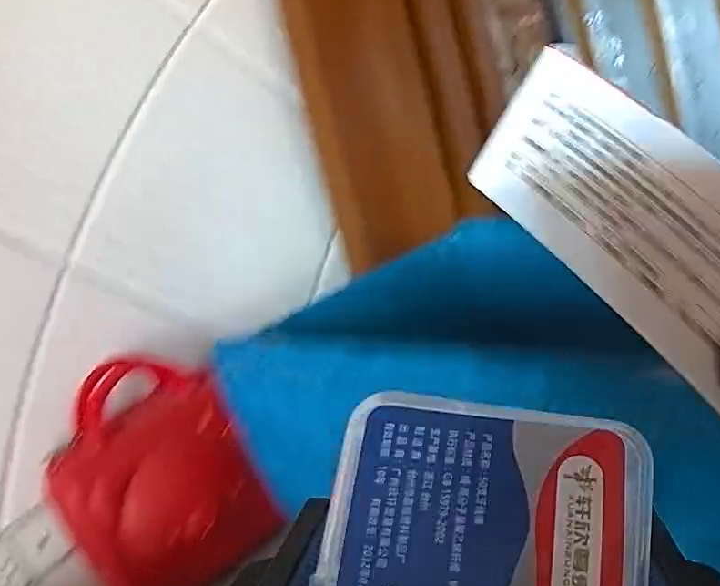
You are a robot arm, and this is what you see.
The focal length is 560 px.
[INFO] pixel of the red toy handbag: <149, 480>
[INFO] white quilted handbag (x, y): white quilted handbag not visible
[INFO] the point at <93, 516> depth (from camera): 0.542 meters
